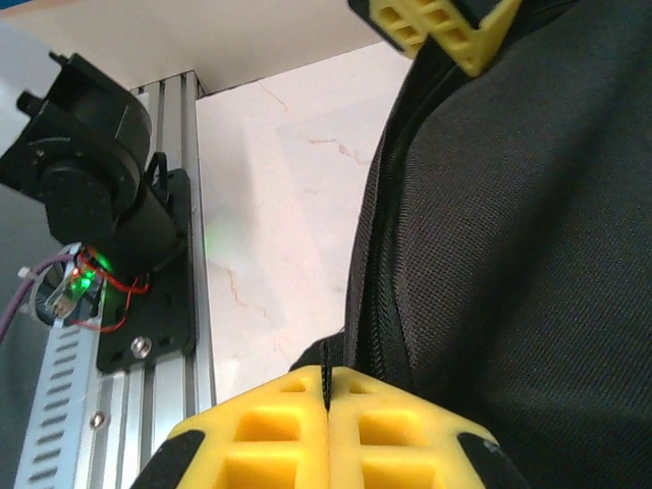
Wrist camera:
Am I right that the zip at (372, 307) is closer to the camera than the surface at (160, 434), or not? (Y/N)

Y

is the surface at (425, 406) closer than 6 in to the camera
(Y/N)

Y

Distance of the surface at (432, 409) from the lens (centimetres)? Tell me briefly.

The distance from the camera to the surface at (432, 409) is 7.1 cm.

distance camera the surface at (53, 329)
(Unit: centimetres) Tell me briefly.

The depth of the surface at (53, 329) is 31.2 cm.

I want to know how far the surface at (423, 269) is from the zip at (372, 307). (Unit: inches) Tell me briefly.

Measured in 3D, the distance from the surface at (423, 269) to the zip at (372, 307) is 0.8 in.

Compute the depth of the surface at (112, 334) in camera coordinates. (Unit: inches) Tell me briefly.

Along the camera's viewing axis, the surface at (112, 334) is 11.3 in out.

